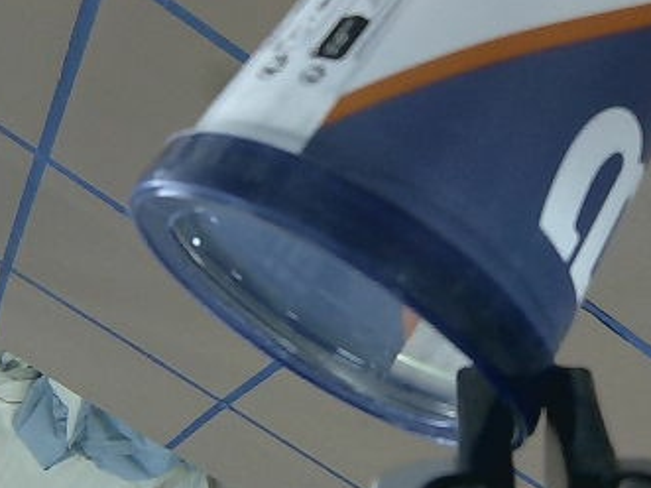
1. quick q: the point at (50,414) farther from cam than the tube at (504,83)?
yes
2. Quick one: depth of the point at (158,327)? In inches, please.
approx. 32.4 inches
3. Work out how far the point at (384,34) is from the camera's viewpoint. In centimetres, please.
approx. 13.3 centimetres
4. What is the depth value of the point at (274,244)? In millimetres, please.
approx. 173 millimetres
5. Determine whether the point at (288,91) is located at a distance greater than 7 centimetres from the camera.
yes
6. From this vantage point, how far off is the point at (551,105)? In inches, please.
approx. 5.2 inches
